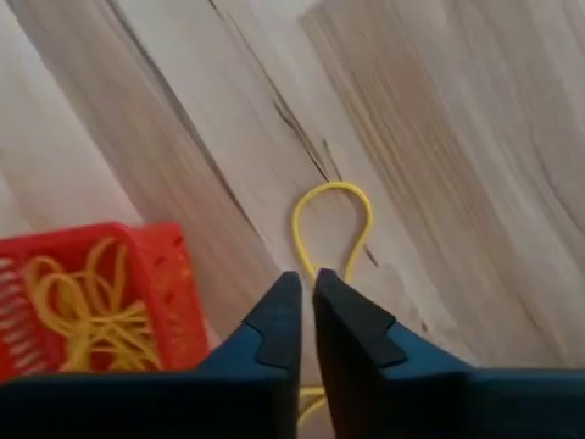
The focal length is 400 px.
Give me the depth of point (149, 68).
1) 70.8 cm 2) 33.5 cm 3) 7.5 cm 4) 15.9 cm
4
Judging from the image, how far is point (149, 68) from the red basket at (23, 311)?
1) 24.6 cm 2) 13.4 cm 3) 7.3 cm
2
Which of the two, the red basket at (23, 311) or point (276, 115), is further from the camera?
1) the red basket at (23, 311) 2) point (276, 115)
1
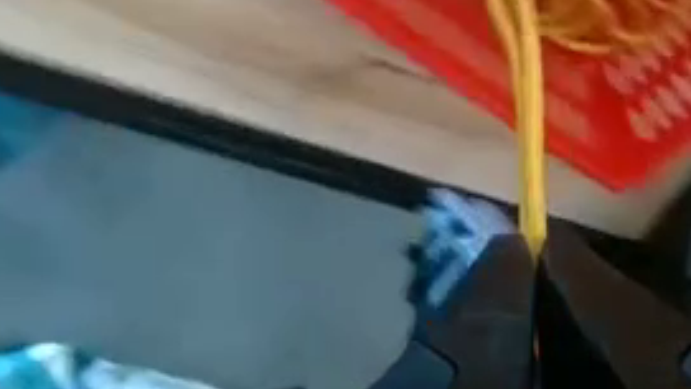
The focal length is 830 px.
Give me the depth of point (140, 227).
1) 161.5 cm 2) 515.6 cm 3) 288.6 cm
1
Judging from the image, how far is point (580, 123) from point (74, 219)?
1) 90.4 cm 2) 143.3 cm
2
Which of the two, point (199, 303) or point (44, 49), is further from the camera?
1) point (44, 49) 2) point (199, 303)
2
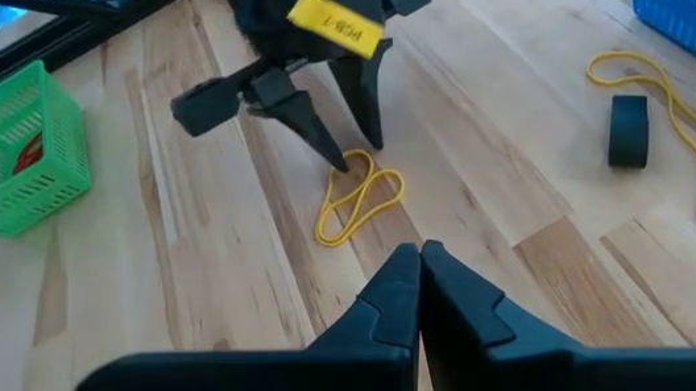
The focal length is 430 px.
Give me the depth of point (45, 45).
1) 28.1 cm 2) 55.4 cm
2
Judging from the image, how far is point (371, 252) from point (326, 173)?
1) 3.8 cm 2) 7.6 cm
2
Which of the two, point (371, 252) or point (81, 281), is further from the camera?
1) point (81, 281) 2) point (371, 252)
1
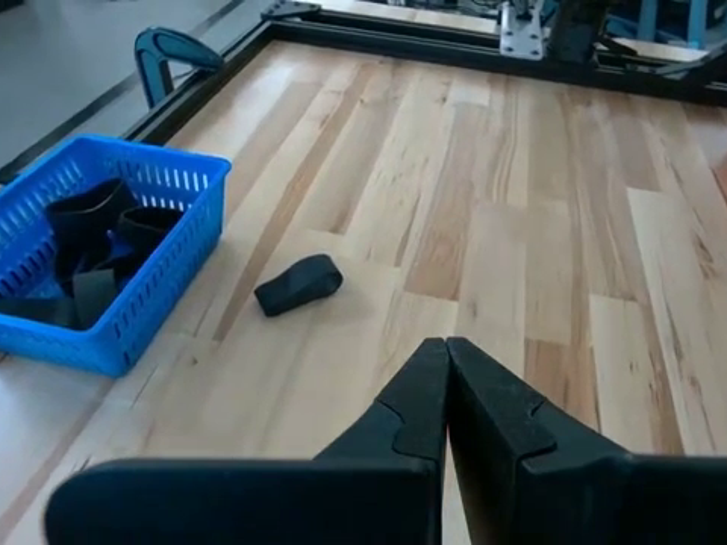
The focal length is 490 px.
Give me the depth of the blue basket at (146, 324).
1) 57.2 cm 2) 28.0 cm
2
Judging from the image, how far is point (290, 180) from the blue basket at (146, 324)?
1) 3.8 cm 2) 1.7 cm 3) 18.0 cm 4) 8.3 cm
3
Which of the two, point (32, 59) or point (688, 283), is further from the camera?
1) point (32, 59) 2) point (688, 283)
1
